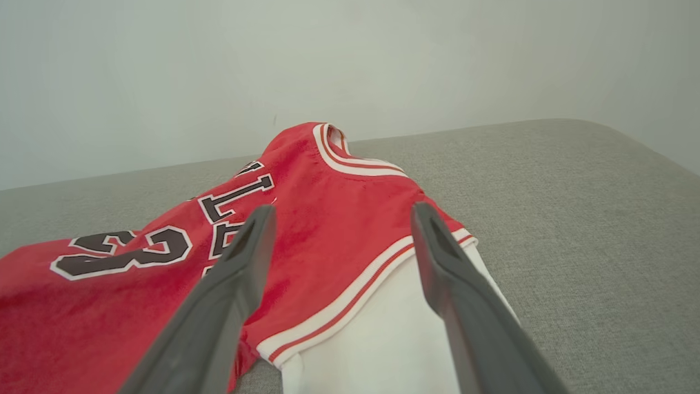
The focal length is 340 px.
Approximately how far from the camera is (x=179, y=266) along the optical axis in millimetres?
235

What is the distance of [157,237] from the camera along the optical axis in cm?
25.2

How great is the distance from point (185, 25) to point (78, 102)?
10.32 inches

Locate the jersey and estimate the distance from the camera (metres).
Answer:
(340, 221), 0.266 metres

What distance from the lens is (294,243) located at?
258 millimetres

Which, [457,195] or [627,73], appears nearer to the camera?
[457,195]

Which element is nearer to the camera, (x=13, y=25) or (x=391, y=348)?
(x=391, y=348)

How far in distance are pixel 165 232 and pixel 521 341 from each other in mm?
256

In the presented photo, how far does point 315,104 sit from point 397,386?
1.714ft

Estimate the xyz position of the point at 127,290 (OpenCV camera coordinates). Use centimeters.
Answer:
(-14.7, 6.2, 22.4)

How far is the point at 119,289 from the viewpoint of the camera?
22.2 centimetres

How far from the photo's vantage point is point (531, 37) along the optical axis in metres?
0.549

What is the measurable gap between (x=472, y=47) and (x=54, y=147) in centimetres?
80.7

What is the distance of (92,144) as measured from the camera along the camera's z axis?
2.180 feet

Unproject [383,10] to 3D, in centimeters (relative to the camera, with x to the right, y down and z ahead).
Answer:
(5.3, -29.5, 54.2)

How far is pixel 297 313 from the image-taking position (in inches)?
8.09

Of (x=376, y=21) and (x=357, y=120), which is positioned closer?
(x=376, y=21)

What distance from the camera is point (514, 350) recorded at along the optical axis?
6.3 centimetres
